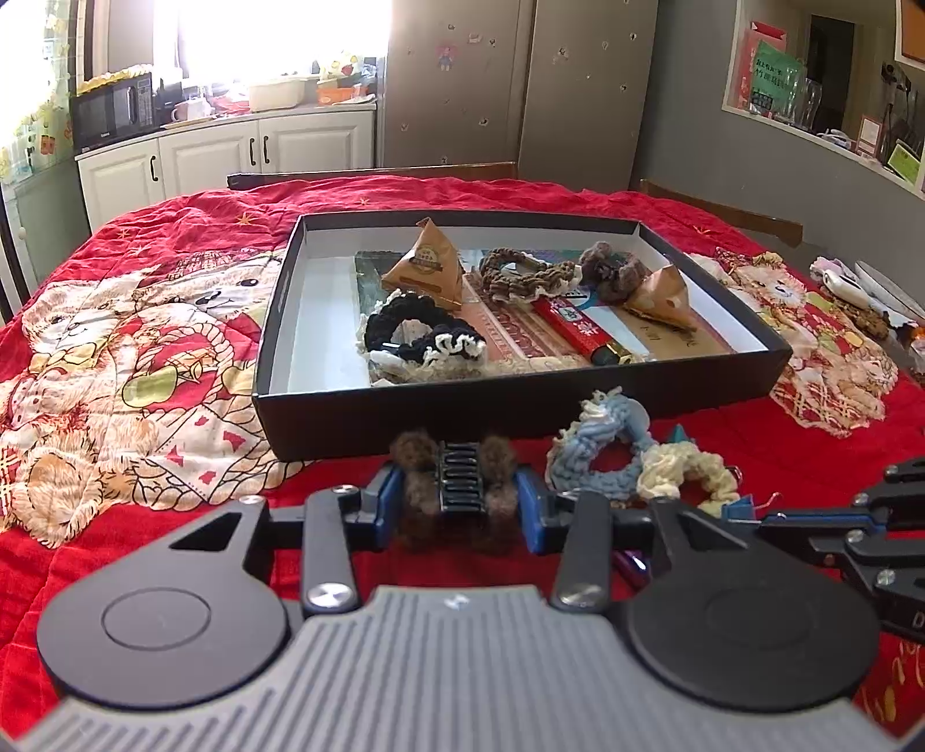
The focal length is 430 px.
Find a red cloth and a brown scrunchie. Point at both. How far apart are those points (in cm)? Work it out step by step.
Red cloth: pixel (817, 468), depth ≈ 19.4 cm
Brown scrunchie: pixel (544, 275), depth ≈ 28.4 cm
Difference in the image plane ≈ 20.9 cm
Depth difference = 28.4 - 19.4 = 9.0 cm
Straight-line distance = sqrt(difference in the image plane^2 + depth difference^2) = sqrt(20.9^2 + 9.0^2) = 22.8 cm
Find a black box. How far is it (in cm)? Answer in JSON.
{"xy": [313, 400], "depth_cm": 16.1}
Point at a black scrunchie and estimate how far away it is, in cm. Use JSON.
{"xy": [409, 306], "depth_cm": 23.9}
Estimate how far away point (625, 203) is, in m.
0.56
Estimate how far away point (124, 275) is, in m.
0.30
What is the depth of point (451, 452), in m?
0.15
